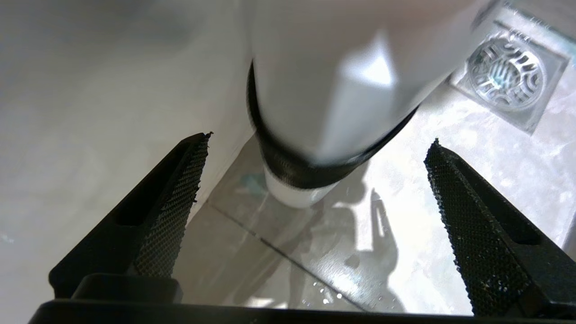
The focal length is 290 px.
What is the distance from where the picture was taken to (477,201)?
0.283 feet

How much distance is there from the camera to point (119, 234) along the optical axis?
0.240 ft

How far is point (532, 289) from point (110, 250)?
98 mm

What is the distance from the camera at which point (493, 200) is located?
0.087m

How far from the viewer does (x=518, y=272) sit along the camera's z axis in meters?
0.069

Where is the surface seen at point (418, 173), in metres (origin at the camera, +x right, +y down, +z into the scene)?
(0.138, 0.012, 0.307)

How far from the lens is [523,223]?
80 mm

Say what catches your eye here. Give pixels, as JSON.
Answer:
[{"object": "floor drain", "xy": [506, 72]}]

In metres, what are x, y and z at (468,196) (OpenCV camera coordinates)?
(0.056, 0.011, 0.090)

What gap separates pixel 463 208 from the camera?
0.092 meters

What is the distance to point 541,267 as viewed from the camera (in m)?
0.068

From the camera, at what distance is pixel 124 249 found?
0.069 meters
